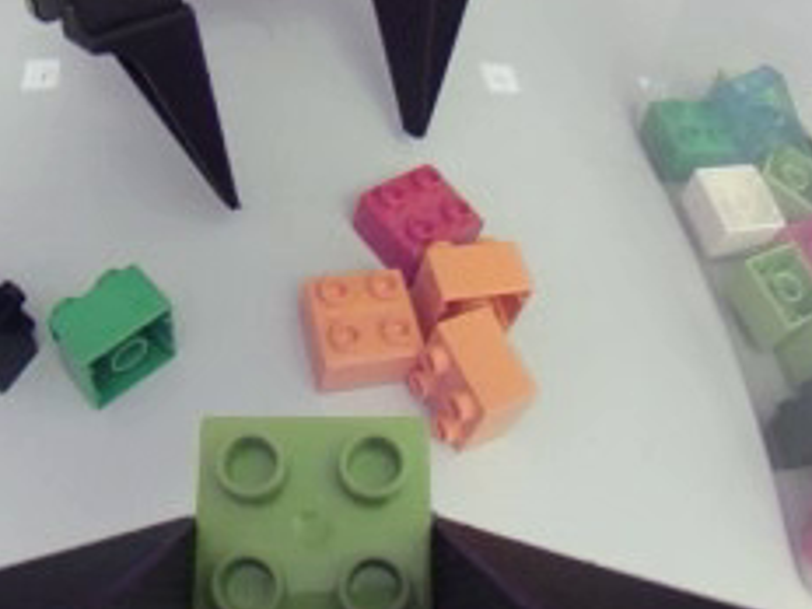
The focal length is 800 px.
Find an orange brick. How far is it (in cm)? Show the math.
Position in the image: (358, 316)
Edges: (305, 338), (415, 320)
Size in the image = sqrt((415 - 305)**2 + (338 - 320)**2) = 111 px
Physical size ~ 3.4 cm
Depth = focal length * physical size / size in the image = 800 * 3.4 / 111 = 24.5 cm
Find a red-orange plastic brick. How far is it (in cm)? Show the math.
Position in the image: (474, 278)
Edges: (414, 283), (530, 283)
Size in the image = 530 - 414 = 116 px
Physical size ~ 3.6 cm
Depth = focal length * physical size / size in the image = 800 * 3.6 / 116 = 24.8 cm
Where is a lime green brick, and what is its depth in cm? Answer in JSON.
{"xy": [309, 579], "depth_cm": 9.5}
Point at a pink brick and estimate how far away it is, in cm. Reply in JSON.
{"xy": [411, 211], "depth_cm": 26.6}
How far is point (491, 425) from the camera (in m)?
0.231
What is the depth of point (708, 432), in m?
0.259
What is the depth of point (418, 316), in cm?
25.7
